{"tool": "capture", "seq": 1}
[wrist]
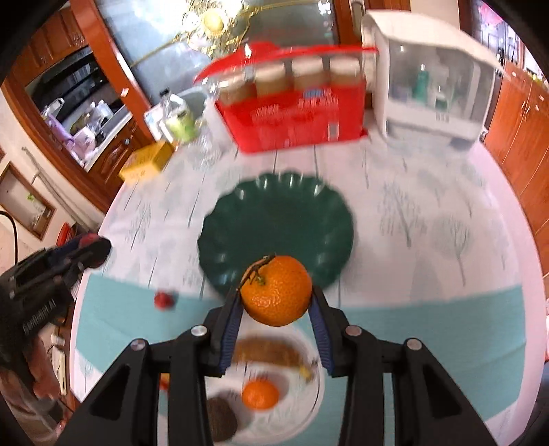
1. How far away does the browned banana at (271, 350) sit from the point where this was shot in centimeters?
roughly 22.0 centimeters
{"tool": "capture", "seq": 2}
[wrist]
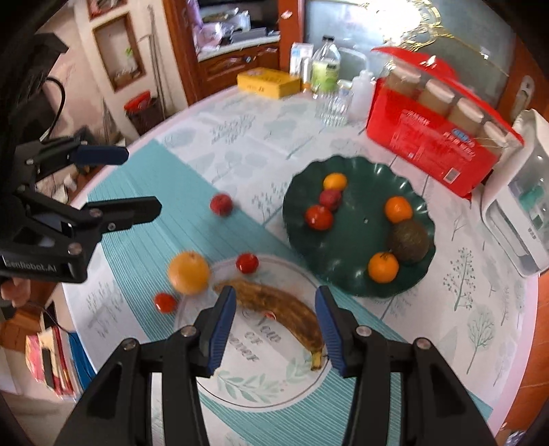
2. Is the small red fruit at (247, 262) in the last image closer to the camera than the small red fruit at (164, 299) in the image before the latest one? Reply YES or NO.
YES
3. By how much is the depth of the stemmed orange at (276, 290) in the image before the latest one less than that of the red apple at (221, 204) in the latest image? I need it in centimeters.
18.8 centimeters
